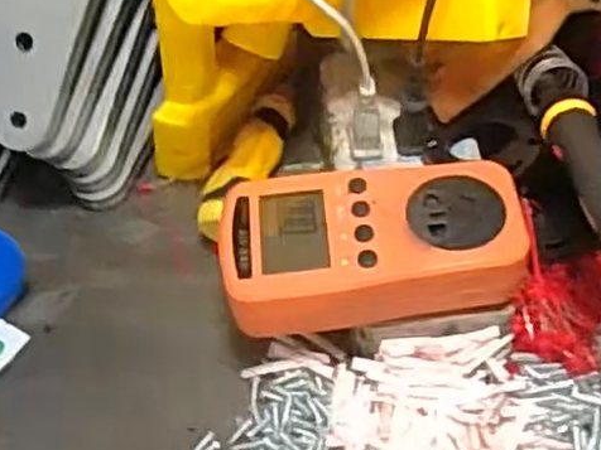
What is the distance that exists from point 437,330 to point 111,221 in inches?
7.45

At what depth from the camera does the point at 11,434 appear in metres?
0.370

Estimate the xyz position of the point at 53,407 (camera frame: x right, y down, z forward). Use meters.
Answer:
(-0.112, 0.084, 0.380)

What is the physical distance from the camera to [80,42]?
41.7 centimetres

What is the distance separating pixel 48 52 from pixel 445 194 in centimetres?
20.2

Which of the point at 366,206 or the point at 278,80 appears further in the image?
the point at 278,80

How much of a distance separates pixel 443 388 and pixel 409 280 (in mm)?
54

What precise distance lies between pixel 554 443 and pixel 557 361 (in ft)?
0.126

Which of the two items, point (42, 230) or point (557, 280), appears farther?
point (42, 230)

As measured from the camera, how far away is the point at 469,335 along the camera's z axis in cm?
36.5

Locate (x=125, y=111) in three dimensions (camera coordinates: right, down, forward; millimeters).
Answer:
(-91, -59, 452)

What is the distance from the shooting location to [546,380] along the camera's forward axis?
0.350m

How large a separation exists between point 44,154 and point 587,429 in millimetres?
289

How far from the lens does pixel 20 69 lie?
41.4 cm

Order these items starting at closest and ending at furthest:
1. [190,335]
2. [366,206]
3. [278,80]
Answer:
[366,206], [190,335], [278,80]

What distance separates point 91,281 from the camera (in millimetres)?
424

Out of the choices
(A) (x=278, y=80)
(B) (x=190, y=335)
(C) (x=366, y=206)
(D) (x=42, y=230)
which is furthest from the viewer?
(A) (x=278, y=80)

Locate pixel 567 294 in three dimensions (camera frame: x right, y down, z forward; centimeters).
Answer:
(12.1, 3.1, 36.4)

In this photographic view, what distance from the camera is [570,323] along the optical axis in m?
0.356

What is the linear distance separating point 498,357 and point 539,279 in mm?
42

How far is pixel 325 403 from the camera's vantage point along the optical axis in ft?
1.185

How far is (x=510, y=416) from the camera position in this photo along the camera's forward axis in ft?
1.113

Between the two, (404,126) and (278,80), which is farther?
(278,80)
